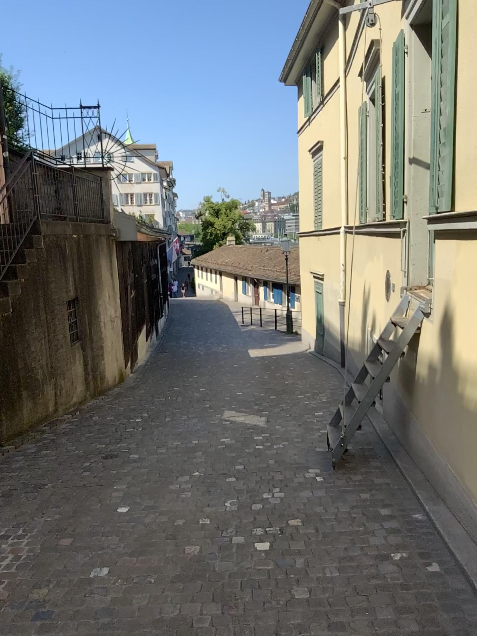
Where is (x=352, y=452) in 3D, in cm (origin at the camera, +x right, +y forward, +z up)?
(103, 480, -123)

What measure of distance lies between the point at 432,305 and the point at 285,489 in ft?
5.76

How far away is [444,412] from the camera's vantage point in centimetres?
352

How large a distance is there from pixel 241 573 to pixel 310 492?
1248mm

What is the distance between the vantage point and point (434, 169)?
3.53m

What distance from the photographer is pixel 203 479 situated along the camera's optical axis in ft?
14.4

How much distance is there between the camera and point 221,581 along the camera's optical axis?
9.09 ft

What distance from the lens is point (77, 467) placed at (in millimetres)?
4961

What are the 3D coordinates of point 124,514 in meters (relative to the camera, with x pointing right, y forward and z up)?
(-0.82, 3.76, -1.41)

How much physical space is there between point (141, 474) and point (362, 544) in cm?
218

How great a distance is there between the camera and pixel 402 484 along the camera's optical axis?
398 centimetres

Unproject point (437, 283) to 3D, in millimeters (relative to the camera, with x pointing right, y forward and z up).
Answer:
(1395, 3738, 232)

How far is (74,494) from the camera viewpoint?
167 inches

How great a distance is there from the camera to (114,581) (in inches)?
111

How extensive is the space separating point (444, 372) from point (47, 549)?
2780mm

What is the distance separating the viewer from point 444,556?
9.48 ft
